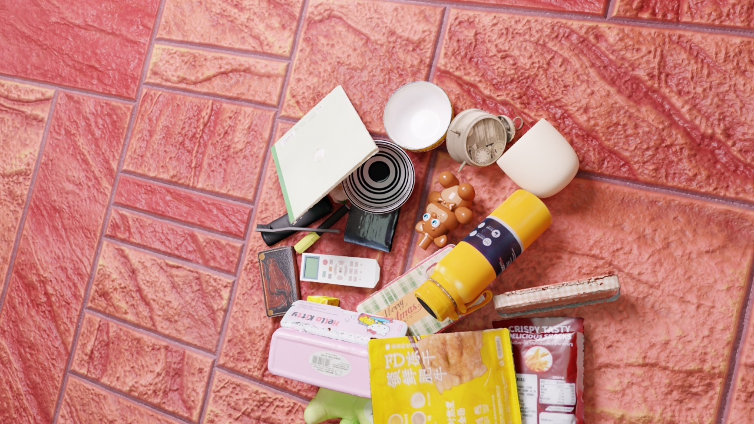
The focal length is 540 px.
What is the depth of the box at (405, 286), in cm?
89.3
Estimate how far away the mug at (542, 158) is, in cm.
83.8
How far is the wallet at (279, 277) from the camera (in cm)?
99.2
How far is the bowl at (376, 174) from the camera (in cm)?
90.1
